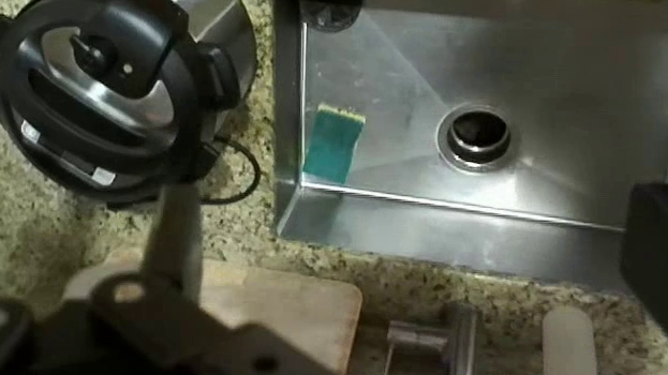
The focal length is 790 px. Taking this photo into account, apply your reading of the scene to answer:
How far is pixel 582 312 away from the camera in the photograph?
3.478 feet

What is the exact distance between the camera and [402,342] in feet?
3.433

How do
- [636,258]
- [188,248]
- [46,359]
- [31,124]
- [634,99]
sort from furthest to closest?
[634,99]
[31,124]
[636,258]
[188,248]
[46,359]

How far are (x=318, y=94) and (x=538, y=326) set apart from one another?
0.436 metres

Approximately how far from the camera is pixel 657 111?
105.1 centimetres

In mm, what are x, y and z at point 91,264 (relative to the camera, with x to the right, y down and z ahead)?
(-375, 118, 1197)

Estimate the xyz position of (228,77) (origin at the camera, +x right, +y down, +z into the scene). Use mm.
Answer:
(-105, -109, 768)

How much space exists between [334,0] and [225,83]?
34.5 cm

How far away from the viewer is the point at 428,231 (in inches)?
45.06

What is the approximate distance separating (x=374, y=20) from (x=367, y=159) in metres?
0.216

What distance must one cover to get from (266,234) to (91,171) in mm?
367

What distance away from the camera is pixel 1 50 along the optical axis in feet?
2.387

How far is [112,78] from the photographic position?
0.713 m

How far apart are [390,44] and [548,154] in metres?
0.270

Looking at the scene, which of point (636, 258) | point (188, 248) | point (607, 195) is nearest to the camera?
point (188, 248)

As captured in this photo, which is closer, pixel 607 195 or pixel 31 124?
pixel 31 124

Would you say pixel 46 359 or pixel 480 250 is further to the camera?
pixel 480 250

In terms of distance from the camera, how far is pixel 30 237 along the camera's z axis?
3.935ft

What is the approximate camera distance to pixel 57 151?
0.764 m

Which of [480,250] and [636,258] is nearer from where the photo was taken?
[636,258]

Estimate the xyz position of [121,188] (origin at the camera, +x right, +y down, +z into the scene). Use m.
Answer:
(-0.215, 0.000, 0.781)

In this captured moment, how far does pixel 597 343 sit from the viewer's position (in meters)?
1.081

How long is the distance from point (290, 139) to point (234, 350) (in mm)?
1017
